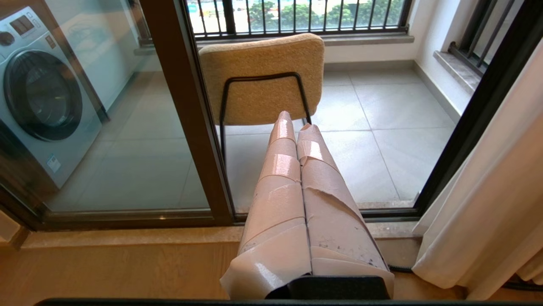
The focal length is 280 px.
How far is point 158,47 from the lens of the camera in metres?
0.748

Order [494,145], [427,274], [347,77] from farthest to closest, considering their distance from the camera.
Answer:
[347,77]
[427,274]
[494,145]

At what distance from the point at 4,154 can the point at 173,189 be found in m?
0.646

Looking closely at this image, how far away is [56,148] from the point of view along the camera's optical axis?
1030 millimetres

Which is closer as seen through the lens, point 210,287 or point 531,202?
point 531,202

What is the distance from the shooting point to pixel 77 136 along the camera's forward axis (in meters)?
0.985

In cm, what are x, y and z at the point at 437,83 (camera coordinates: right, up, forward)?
(126.7, 56.7, 207.0)

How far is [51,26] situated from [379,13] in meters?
2.301

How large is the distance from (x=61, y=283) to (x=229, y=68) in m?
1.220

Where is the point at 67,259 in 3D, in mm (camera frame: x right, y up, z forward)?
(-983, -487, 1293)

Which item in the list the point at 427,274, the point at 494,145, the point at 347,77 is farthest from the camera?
the point at 347,77

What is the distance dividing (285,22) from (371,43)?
2.439 ft

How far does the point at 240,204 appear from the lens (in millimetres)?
1499

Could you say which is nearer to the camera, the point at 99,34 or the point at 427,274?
the point at 99,34

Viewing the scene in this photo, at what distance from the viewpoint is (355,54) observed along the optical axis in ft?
7.733

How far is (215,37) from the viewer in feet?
7.694

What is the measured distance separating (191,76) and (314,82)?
0.641 metres

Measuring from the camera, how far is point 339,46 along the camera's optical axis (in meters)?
2.303

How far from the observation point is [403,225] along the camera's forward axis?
135.4 centimetres

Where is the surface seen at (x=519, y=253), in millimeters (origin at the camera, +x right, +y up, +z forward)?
(679, -264, 738)

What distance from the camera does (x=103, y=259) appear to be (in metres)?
1.280

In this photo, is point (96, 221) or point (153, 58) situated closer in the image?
point (153, 58)

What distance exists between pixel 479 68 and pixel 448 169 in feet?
3.721
